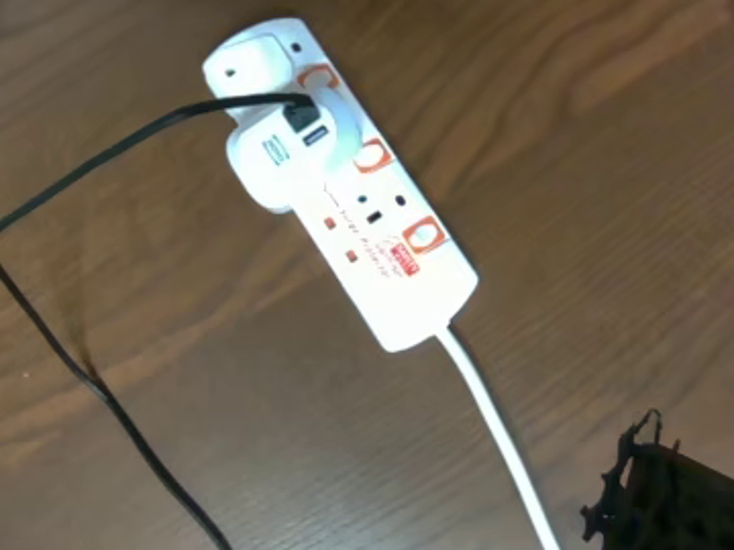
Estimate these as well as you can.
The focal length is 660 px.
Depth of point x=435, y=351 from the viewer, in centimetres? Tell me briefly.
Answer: In camera coordinates, point x=435, y=351 has a depth of 39.8 cm.
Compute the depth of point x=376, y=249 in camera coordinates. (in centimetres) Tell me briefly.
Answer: The estimated depth of point x=376, y=249 from the camera is 38.0 cm.
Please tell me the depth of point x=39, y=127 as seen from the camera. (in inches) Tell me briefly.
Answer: From where the picture was taken, point x=39, y=127 is about 16.2 in away.
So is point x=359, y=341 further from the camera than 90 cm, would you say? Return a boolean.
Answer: false
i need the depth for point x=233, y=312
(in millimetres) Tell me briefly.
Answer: Point x=233, y=312 is at a depth of 400 mm.
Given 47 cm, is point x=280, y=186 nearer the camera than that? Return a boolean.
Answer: true
